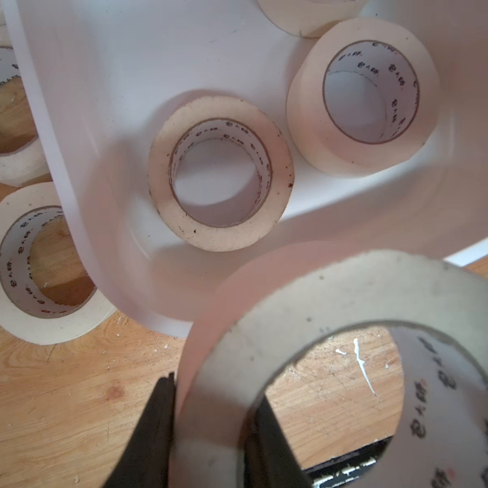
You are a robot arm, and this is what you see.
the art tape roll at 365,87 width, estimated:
11.5 cm
